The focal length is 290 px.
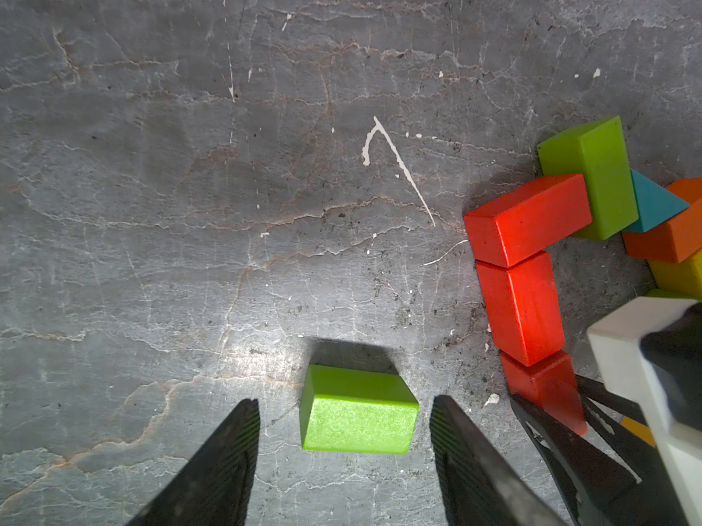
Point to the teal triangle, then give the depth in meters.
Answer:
(654, 206), 0.181 meters

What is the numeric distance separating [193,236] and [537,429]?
22.5 cm

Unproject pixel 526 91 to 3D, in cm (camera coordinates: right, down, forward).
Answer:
(10.9, -10.0, 18.2)

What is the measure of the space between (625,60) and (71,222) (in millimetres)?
339

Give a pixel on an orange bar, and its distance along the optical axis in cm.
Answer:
(691, 218), 19.1 cm

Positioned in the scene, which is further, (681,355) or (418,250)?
(418,250)

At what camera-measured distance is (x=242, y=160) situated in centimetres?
15.1

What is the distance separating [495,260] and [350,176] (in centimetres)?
9.5

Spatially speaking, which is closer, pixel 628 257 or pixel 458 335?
pixel 458 335

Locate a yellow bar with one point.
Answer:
(700, 274)

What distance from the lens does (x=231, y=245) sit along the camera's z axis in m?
0.157

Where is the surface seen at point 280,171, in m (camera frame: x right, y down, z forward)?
(-0.038, -0.046, 0.156)

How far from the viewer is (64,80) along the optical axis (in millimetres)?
129

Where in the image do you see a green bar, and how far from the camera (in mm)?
[596,172], 167 mm

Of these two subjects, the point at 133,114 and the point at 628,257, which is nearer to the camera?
the point at 133,114

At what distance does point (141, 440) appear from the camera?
16.3 cm

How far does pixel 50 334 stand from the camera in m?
0.144

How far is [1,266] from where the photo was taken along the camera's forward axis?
0.443ft

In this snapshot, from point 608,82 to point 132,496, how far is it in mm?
376

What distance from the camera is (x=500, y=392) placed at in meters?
0.215

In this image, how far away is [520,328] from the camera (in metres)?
0.174
